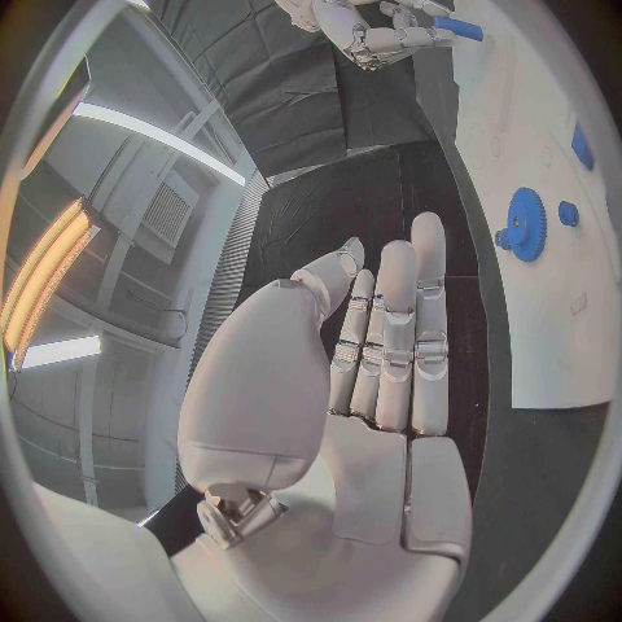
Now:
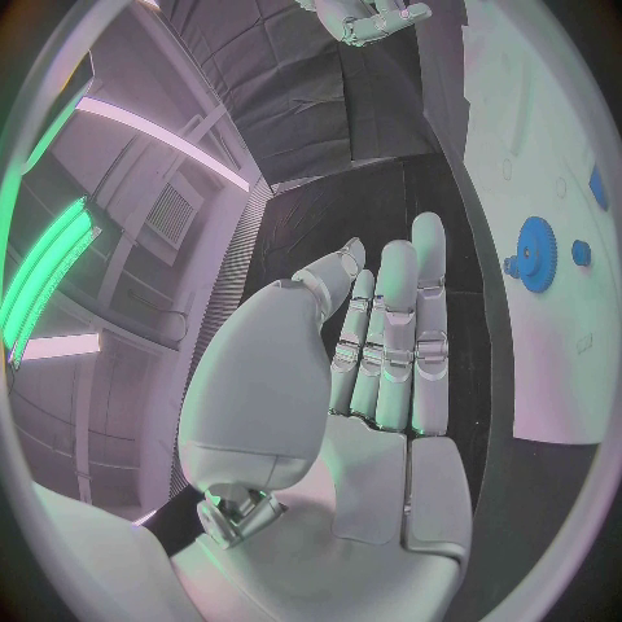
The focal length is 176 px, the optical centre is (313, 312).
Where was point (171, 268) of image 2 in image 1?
[169, 267]
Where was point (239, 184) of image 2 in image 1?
[234, 179]
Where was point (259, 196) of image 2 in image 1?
[255, 189]
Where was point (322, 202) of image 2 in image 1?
[317, 193]
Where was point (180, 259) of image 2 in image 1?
[178, 257]
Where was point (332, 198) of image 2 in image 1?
[328, 188]
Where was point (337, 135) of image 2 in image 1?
[331, 125]
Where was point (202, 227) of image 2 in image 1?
[199, 224]
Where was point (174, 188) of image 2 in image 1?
[169, 186]
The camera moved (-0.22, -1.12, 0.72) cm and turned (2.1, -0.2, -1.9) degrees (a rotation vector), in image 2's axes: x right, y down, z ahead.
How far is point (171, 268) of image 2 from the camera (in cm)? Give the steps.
Match in image 1: (169, 267)
Lens distortion: too large to triangulate
Depth by eye ≈ 158.7 cm
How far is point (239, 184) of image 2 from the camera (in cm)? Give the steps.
Match in image 1: (234, 179)
Lens distortion: too large to triangulate
Depth by eye ≈ 160.8 cm
